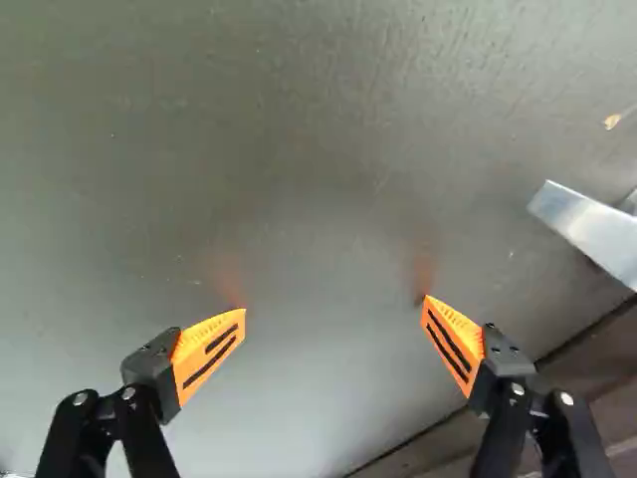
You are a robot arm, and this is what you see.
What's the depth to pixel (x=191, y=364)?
4.9in.
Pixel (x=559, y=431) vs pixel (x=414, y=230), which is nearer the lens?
Pixel (x=559, y=431) is the nearer one.
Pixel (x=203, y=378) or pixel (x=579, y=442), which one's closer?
Closer: pixel (x=579, y=442)
